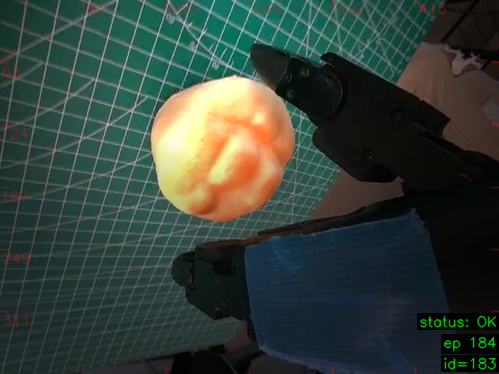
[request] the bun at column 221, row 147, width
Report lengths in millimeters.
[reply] 73
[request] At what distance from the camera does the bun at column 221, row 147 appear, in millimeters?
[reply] 141
